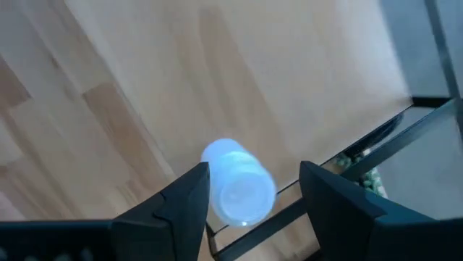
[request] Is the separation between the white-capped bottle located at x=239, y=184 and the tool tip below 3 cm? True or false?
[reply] true
